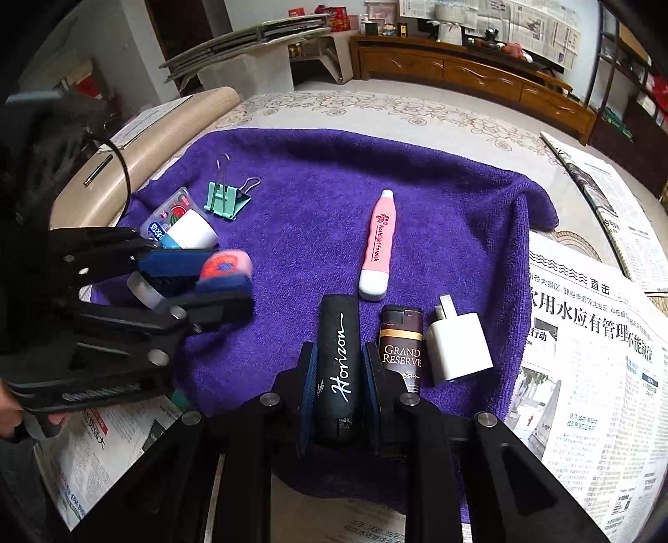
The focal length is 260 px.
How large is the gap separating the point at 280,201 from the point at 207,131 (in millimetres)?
295

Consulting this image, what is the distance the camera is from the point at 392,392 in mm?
84

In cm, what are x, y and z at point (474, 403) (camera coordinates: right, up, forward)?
(6.3, -5.5, 9.9)

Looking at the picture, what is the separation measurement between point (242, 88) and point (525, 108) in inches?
71.23

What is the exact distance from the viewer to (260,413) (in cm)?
6.9

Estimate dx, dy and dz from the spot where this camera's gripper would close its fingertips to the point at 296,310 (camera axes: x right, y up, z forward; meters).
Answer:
(-0.026, 0.022, 0.020)

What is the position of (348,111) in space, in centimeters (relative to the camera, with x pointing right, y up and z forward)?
(1.3, 23.7, 29.2)

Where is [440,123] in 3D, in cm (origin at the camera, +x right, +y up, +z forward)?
(12.7, 20.3, 25.8)

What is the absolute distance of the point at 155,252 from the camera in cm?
12.7

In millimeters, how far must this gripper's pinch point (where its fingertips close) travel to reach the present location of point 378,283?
44

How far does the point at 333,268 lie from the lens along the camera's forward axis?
6.32 inches

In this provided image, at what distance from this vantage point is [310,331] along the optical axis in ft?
0.468

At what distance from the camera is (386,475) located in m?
0.099

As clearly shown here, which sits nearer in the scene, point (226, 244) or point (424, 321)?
point (424, 321)

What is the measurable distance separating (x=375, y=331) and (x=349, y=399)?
1.81 inches

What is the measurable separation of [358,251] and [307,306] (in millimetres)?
49

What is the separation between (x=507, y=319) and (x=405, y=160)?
13.8cm

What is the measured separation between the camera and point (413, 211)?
0.177 m

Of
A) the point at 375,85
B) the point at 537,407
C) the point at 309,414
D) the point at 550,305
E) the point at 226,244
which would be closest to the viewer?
the point at 309,414

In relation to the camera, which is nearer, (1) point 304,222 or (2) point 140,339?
(2) point 140,339

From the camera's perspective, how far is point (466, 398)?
0.349ft

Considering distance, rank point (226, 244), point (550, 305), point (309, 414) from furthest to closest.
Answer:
point (226, 244), point (550, 305), point (309, 414)

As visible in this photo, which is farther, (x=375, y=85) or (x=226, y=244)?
(x=375, y=85)

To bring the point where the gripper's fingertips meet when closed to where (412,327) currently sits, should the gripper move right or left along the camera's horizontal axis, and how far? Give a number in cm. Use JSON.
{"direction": "right", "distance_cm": 3.6}

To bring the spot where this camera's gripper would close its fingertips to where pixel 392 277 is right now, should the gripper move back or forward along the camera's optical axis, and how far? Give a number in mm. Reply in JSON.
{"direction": "forward", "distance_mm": 23}

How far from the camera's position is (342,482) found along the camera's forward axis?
0.325 feet

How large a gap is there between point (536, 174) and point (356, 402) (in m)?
0.289
